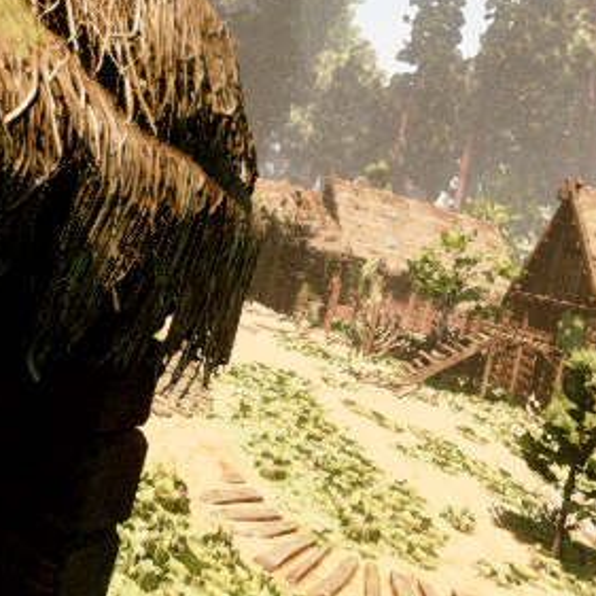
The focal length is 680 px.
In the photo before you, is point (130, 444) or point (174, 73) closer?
point (174, 73)

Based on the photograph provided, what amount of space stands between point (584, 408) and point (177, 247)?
1258 centimetres

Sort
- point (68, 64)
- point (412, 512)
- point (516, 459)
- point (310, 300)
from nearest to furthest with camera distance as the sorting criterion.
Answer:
1. point (68, 64)
2. point (412, 512)
3. point (516, 459)
4. point (310, 300)

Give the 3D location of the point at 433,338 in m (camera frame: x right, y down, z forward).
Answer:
(5.54, 1.36, 30.51)

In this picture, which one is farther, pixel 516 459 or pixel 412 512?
pixel 516 459

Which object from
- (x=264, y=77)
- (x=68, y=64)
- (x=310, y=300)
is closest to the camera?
(x=68, y=64)

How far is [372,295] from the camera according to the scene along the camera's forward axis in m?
27.9

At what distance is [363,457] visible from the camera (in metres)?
14.9

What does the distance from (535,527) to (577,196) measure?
44.9 feet

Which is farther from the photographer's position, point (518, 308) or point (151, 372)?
point (518, 308)

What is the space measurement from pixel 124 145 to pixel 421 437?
17.0m

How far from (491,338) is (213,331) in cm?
2110

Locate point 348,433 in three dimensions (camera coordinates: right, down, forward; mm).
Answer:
(1001, 2788, 16116)

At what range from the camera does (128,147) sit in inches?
70.2

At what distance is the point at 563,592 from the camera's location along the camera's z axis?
40.9ft

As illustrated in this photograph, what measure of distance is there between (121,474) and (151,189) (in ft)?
4.14

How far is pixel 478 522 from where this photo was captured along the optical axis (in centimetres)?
1414

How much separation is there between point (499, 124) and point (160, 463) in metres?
75.2

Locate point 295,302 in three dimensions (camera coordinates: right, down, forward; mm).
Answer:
(-257, -63, 31620)

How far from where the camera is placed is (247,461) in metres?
12.5

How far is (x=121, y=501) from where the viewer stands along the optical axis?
2.76 metres

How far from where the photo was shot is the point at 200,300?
2508 mm

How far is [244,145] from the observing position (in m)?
2.56
